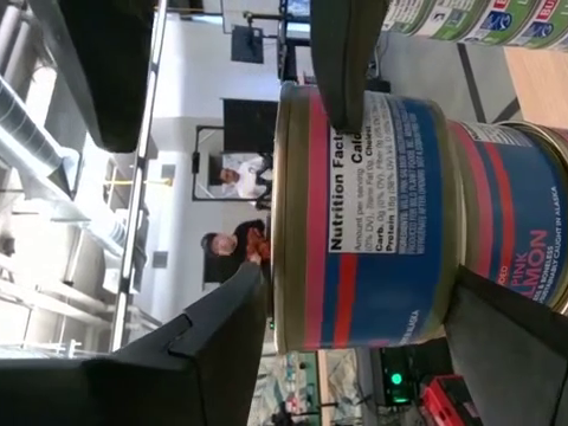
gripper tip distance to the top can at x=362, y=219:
24 millimetres
